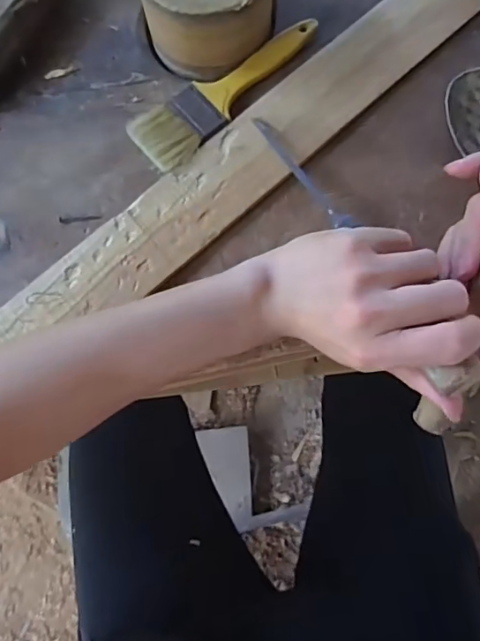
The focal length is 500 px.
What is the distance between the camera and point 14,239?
1.233 ft

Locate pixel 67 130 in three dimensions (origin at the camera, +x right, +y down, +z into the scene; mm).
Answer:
(-136, -150, 378)

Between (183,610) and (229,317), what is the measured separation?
0.39m

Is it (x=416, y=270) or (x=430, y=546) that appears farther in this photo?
(x=430, y=546)

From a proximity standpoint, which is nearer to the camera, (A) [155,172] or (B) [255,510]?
(A) [155,172]

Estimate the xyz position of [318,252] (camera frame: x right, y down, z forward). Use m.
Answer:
(0.046, -0.040, 0.289)

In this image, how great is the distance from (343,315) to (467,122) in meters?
0.22

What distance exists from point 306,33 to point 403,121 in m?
0.11

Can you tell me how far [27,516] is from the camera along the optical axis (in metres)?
1.09

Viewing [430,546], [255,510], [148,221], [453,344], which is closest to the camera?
[453,344]

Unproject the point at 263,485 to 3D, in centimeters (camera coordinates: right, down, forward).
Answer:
(4.8, 32.7, 107.6)

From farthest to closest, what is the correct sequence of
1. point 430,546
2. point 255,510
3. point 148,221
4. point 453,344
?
1. point 255,510
2. point 430,546
3. point 148,221
4. point 453,344

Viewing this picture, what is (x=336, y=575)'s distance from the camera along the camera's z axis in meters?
0.57

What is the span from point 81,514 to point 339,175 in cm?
45.8

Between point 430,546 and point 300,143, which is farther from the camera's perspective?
point 430,546

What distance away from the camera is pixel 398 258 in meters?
0.28

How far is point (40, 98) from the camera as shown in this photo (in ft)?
1.27

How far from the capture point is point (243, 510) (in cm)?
103.3

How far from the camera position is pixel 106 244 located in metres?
0.36

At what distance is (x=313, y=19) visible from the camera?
0.38 meters

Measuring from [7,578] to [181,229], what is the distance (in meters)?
1.01

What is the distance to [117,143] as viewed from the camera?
377 millimetres

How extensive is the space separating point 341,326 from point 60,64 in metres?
0.31
